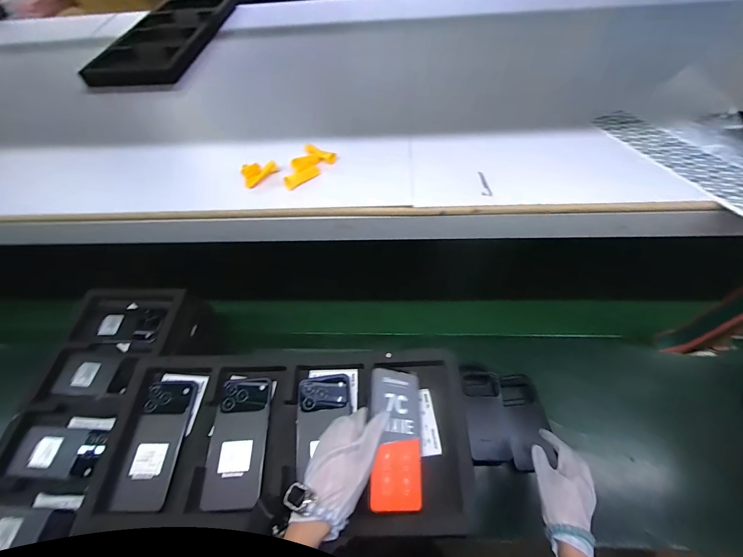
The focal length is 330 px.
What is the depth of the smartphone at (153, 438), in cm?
45.6
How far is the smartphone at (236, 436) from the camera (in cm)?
45.3
